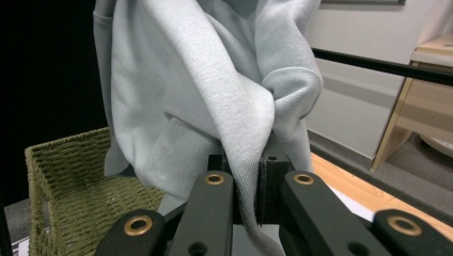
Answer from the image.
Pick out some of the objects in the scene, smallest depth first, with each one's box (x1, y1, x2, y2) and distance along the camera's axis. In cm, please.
- green woven basket: [26, 128, 163, 256], 41.3 cm
- wooden shelf: [372, 34, 453, 170], 116.5 cm

